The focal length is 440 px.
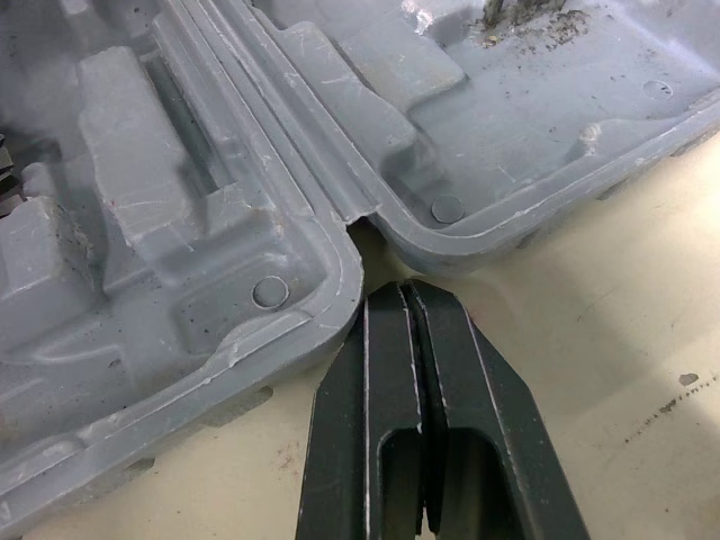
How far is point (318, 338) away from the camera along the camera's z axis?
0.238ft

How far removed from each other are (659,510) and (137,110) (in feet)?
0.461

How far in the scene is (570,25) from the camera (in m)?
0.128

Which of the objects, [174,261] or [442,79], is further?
[442,79]

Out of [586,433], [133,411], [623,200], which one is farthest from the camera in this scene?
[623,200]

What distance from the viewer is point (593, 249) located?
10.6cm

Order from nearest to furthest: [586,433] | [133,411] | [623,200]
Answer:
[133,411], [586,433], [623,200]

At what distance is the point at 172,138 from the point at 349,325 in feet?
0.202

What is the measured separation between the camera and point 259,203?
0.325 feet

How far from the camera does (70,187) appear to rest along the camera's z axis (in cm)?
11.2

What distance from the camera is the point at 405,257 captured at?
0.285 feet

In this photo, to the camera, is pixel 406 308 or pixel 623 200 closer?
pixel 406 308

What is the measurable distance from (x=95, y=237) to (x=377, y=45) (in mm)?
90

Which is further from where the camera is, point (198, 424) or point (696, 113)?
point (696, 113)

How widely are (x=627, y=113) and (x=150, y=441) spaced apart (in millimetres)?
132

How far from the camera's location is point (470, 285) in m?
0.104

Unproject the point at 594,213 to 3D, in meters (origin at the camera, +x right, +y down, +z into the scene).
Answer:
(0.059, -0.014, 0.110)

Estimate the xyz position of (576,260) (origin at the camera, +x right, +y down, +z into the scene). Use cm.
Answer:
(5.2, -0.2, 10.5)

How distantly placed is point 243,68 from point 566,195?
7.9cm

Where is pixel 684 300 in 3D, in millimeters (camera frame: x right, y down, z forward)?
(75, 7, 101)

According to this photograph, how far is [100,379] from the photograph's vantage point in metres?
0.092

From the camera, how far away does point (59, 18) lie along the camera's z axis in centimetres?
14.0

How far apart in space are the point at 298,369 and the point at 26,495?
0.143ft
